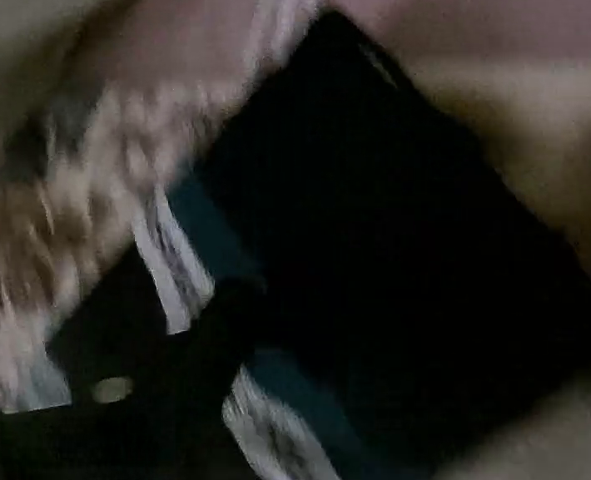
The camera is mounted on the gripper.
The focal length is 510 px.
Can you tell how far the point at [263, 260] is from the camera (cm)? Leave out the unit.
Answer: 11.6
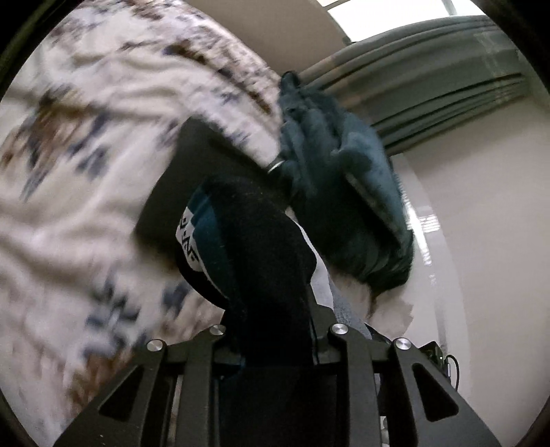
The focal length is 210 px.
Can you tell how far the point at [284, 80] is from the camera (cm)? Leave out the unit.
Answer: 70.2
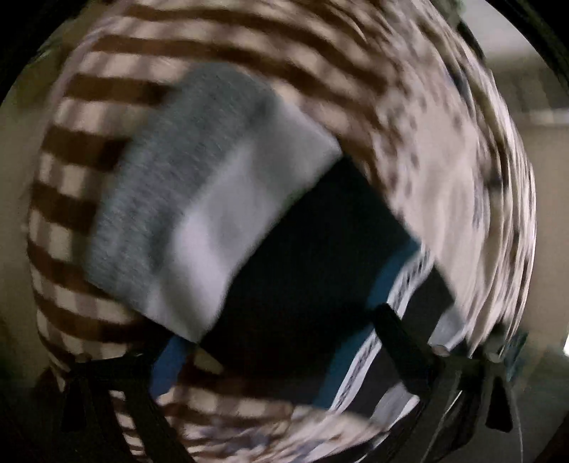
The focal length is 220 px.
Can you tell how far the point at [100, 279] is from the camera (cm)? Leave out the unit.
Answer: 5.9
